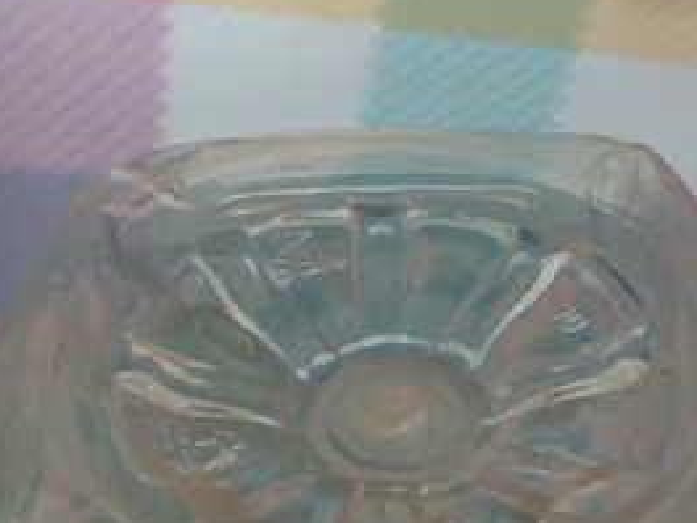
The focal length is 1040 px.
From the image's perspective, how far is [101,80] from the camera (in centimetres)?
44.5

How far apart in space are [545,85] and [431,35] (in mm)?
58

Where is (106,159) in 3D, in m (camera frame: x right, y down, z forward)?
(-0.108, -0.046, 0.469)

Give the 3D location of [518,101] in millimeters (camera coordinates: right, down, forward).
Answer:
(77, -72, 460)

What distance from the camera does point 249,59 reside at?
44.3cm

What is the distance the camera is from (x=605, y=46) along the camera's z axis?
1.464ft

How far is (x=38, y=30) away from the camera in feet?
1.411

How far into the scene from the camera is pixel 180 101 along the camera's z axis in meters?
0.453

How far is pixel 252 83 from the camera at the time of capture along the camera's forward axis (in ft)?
1.473

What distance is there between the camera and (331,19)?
434 millimetres

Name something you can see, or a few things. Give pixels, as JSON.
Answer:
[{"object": "clear plastic bottle", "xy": [394, 455]}]

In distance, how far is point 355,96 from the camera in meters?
0.456
